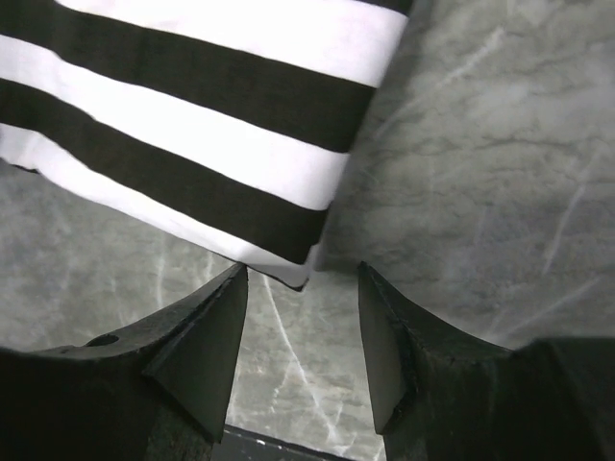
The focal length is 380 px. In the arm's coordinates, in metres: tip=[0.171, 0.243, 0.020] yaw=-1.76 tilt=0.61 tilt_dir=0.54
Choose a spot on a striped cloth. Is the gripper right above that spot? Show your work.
Striped cloth: pixel (202, 117)
Where the gripper would land: (301, 275)
Offset right in the image ≈ -0.028 m
Offset up in the image ≈ 0.061 m
Image right, in the arm's axes = (cos(yaw), sin(yaw)) = (cos(-1.76), sin(-1.76)) = (-0.188, -0.982)
Image up, in the arm's axes = (-sin(yaw), cos(yaw)) = (0.982, -0.188)
Move = offset right * image right + offset up * image up = -0.028 * (-0.188, -0.982) + 0.061 * (0.982, -0.188) = (0.065, 0.016) m
New position = tip + move = (0.171, 0.243) + (0.065, 0.016) = (0.236, 0.259) m
Length of the move = sqrt(0.065^2 + 0.016^2) = 0.067 m
Lined up (within 0.02 m)? 0.067 >= 0.02, so no
